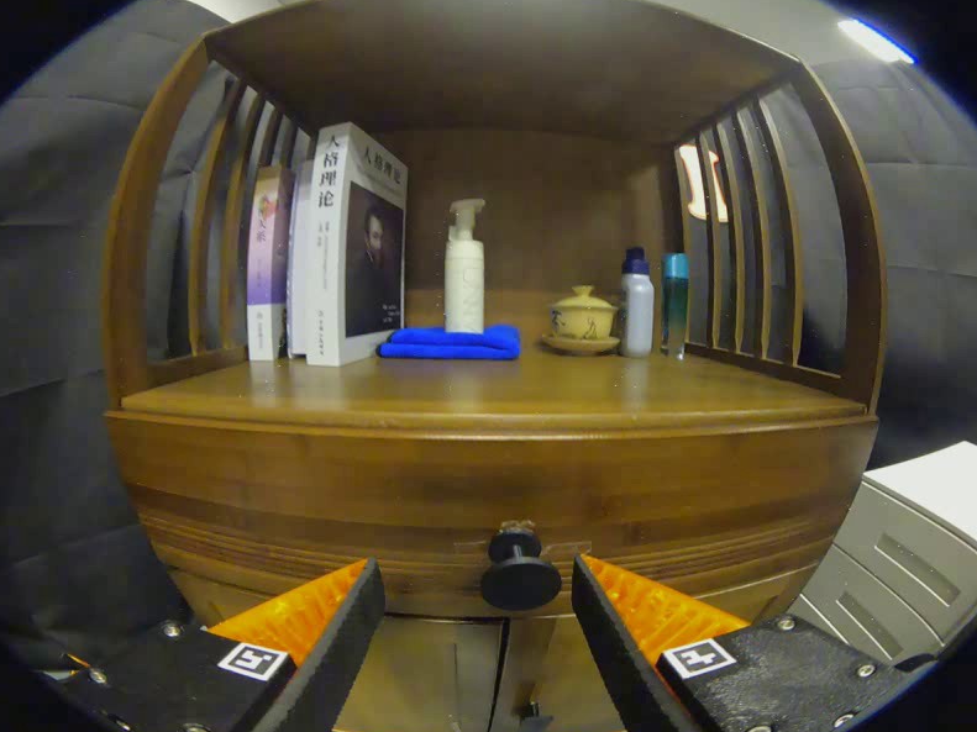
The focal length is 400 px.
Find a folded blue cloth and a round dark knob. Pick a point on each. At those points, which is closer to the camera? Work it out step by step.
Folded blue cloth: at (451, 343), depth ~ 38.1 cm
Round dark knob: at (520, 573), depth ~ 15.9 cm
Comparison: 15.9 < 38.1
Answer: round dark knob
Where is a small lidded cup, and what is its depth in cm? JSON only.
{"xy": [583, 319], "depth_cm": 39.8}
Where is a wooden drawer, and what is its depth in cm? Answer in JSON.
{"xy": [488, 514], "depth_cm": 19.8}
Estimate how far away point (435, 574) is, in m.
0.208
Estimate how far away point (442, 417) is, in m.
0.195
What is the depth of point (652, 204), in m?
0.482
